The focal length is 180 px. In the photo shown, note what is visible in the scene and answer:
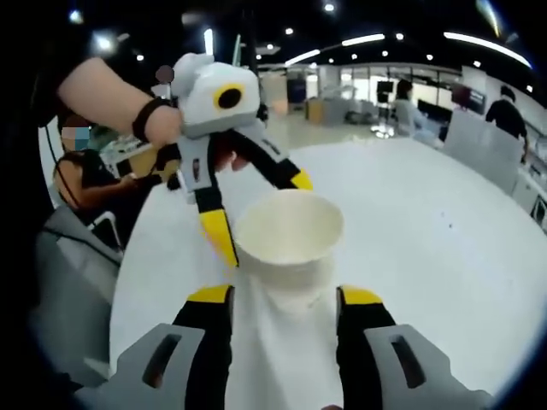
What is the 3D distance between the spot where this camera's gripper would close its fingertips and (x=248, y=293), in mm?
91

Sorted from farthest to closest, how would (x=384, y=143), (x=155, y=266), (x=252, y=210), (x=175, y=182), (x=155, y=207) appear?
(x=384, y=143) → (x=175, y=182) → (x=155, y=207) → (x=155, y=266) → (x=252, y=210)

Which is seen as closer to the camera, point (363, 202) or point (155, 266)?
point (155, 266)

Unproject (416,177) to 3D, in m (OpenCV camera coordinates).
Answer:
(0.367, -0.085, 0.395)

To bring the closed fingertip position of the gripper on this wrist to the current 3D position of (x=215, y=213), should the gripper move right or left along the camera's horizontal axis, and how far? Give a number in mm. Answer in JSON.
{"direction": "left", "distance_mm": 67}

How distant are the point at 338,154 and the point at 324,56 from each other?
5.303 metres

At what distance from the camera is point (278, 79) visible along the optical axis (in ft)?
14.079

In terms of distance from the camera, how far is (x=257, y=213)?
13.3cm

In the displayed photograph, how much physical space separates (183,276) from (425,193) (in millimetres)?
500

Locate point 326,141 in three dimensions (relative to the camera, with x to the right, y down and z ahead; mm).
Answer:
(815, -1269, 3213)

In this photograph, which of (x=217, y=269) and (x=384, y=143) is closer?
(x=217, y=269)

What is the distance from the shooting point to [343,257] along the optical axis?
8.73 inches

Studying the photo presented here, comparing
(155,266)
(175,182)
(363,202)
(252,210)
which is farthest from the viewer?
(175,182)

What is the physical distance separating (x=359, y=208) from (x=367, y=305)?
25.0 centimetres

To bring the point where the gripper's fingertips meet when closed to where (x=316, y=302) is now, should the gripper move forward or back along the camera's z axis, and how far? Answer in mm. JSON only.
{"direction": "forward", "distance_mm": 47}

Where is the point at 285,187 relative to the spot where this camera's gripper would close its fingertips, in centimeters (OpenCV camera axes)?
(-0.9, -7.6, 5.3)

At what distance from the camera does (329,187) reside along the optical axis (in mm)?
370

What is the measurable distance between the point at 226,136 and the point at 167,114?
0.087 metres

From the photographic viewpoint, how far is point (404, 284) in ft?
0.566

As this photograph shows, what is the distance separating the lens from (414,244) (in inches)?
8.64

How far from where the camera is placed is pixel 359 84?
11.898 ft

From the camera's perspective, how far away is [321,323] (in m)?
0.154

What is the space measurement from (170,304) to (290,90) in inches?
219.65

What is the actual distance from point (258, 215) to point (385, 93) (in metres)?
4.698

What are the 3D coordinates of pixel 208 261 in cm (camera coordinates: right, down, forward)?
(-10.3, 7.5, 23.0)

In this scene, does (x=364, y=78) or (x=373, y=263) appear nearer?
(x=373, y=263)

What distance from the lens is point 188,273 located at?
8.40 inches
